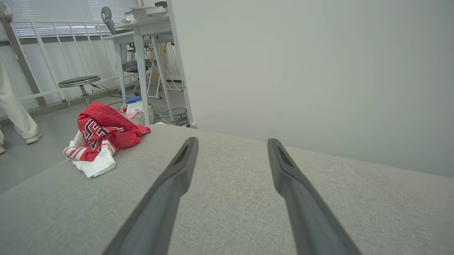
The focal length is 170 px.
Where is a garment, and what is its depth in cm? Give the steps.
Location: (108, 134)
Opposite edges: (74, 164), (122, 115)
Apparent size = sqrt((122 - 74)^2 + (164 - 115)^2) = 69 px
Real size ≈ 16.2 cm
Depth = focal length * real size / apparent size = 170 * 16.2 / 69 = 39.9 cm
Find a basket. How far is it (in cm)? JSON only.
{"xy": [139, 119], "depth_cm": 149.1}
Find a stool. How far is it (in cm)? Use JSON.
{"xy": [79, 81], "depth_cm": 148.9}
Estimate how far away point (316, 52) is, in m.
0.489
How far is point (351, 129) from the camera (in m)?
0.525
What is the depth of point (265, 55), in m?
0.565
